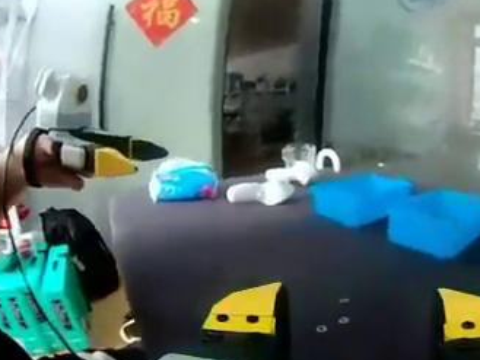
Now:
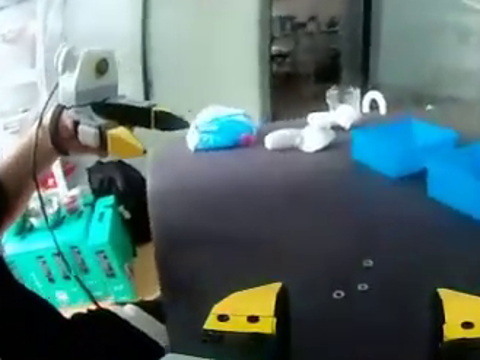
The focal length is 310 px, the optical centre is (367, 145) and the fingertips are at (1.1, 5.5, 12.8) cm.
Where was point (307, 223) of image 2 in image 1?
[278, 268]
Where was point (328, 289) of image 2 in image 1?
[312, 323]
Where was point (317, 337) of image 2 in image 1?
[310, 355]
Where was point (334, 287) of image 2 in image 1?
[317, 322]
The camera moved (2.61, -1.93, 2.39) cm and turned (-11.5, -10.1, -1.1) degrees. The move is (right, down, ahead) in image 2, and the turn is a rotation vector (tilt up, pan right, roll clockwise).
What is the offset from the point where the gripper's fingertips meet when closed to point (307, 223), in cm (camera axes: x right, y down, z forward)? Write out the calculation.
Same point in image 1: (278, 268)
Lens distortion: too large to triangulate
Estimated depth ~ 35.6 cm
Right of the camera ~ -7.2 cm
Down from the camera ~ 9.3 cm
From the fingertips = (right, down, depth) - fingertips = (-7.2, 9.3, 35.6) - (1.1, 5.5, 12.8) = (-8.3, 3.8, 22.8) cm
Would closing now pinch that exact spot? no
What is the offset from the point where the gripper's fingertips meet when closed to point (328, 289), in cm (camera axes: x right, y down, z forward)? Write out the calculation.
Same point in image 1: (312, 323)
Lens distortion: too large to triangulate
Estimated depth ~ 25.6 cm
Right of the camera ~ -3.5 cm
Down from the camera ~ 12.9 cm
From the fingertips = (right, down, depth) - fingertips = (-3.5, 12.9, 25.6) - (1.1, 5.5, 12.8) = (-4.6, 7.4, 12.8) cm
Would closing now pinch that exact spot? no
